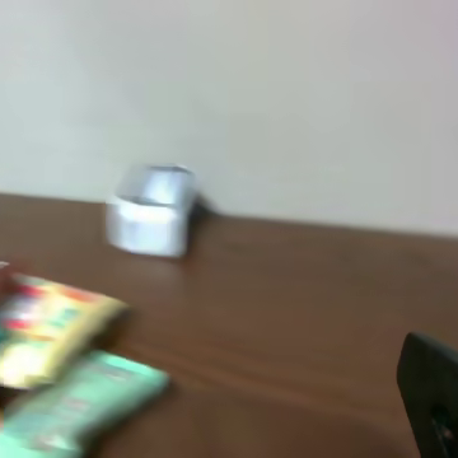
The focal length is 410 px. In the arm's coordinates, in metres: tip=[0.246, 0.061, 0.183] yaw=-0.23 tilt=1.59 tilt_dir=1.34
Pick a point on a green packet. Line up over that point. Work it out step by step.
Green packet: pixel (79, 401)
Where the gripper would land: below the image
Error right in the image ~ -0.079 m
Error up in the image ~ 0.129 m
Image right, in the arm's axes = (cos(yaw), sin(yaw)) = (cos(-0.23), sin(-0.23)) = (0.974, -0.228)
Image up, in the arm's axes = (-sin(yaw), cos(yaw)) = (0.228, 0.974)
Move = error right * image right + error up * image up = -0.079 * (0.974, -0.228) + 0.129 * (0.228, 0.974) = (-0.048, 0.144) m
Target = tip + move = (0.246, 0.061) + (-0.048, 0.144) = (0.198, 0.205) m
Length of the move = sqrt((-0.048)**2 + 0.144**2) = 0.152 m
Lined up already (within 0.02 m)? 0.152 >= 0.02, so no
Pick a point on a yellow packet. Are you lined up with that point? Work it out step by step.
Yellow packet: pixel (41, 333)
Where the gripper would land: below the image
Error right in the image ~ -0.125 m
Error up in the image ~ 0.198 m
Image right, in the arm's axes = (cos(yaw), sin(yaw)) = (cos(-0.23), sin(-0.23)) = (0.974, -0.228)
Image up, in the arm's axes = (-sin(yaw), cos(yaw)) = (0.228, 0.974)
Move = error right * image right + error up * image up = -0.125 * (0.974, -0.228) + 0.198 * (0.228, 0.974) = (-0.077, 0.221) m
Target = tip + move = (0.246, 0.061) + (-0.077, 0.221) = (0.169, 0.282) m
Length of the move = sqrt((-0.077)**2 + 0.221**2) = 0.234 m
Lined up (within 0.02 m)? 0.234 >= 0.02, so no
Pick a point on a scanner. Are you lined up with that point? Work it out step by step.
Scanner: pixel (152, 210)
Where the gripper would land: below the image
Error right in the image ~ -0.047 m
Error up in the image ~ 0.388 m
Image right, in the arm's axes = (cos(yaw), sin(yaw)) = (cos(-0.23), sin(-0.23)) = (0.974, -0.228)
Image up, in the arm's axes = (-sin(yaw), cos(yaw)) = (0.228, 0.974)
Move = error right * image right + error up * image up = -0.047 * (0.974, -0.228) + 0.388 * (0.228, 0.974) = (0.043, 0.389) m
Target = tip + move = (0.246, 0.061) + (0.043, 0.389) = (0.289, 0.450) m
Length of the move = sqrt(0.043**2 + 0.389**2) = 0.391 m
Lined up (within 0.02 m)? 0.391 >= 0.02, so no
